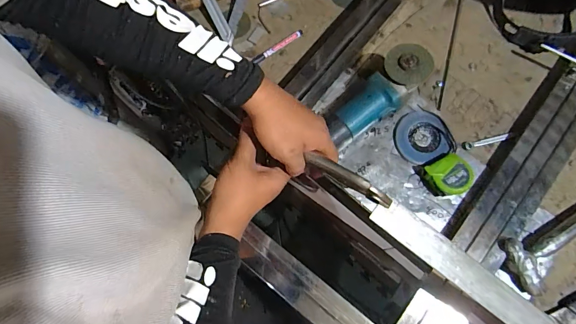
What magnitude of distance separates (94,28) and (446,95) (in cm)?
57.9

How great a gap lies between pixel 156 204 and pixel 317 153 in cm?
19.7

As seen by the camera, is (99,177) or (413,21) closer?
(99,177)

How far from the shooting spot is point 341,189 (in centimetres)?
61.8

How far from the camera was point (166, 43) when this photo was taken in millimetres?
359

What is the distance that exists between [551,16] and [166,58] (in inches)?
28.82

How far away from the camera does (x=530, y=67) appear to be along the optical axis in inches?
25.82

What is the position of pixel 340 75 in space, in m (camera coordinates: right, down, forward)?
(0.099, -0.163, 0.661)

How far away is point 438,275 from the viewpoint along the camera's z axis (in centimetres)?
63.2

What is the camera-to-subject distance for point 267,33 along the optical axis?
0.698 m

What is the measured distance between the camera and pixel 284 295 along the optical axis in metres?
0.515

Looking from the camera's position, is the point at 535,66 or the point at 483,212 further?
the point at 535,66

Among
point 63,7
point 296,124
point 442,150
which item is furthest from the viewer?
point 442,150

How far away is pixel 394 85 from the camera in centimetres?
57.8

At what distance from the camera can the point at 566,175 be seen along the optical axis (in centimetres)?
59.4

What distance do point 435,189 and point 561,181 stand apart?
0.207 metres

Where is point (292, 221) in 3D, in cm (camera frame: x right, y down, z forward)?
(2.0, 23.2, 136.7)

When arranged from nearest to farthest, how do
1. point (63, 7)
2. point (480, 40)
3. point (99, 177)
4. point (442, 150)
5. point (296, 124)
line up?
point (99, 177) < point (63, 7) < point (296, 124) < point (442, 150) < point (480, 40)

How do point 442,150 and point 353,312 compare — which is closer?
point 353,312

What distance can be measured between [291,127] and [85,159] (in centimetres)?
21.3

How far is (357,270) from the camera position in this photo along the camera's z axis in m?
1.245

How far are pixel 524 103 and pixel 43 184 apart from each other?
726mm

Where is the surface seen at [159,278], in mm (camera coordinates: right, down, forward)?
(-109, 98, 297)
